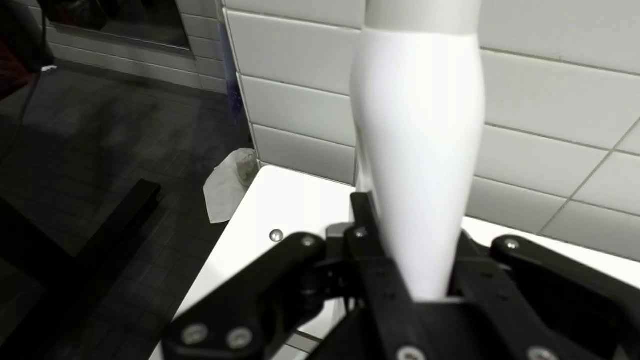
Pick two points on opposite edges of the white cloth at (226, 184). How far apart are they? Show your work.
Actual span ~ 21.6 cm
Opposite edges: (209, 216), (247, 149)
Span in pixels = sqrt((247 - 209)**2 + (216 - 149)**2) = 77 px
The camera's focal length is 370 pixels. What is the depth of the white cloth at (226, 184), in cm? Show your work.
Depth = focal length * actual span / span in pixels = 370 * 21.6 / 77 = 103.8 cm
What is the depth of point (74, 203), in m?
1.054
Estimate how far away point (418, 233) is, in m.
0.111
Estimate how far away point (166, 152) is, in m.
1.173
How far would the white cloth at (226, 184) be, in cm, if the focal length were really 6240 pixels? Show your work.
Depth = focal length * actual span / span in pixels = 6240 * 21.6 / 77 = 1750.4 cm
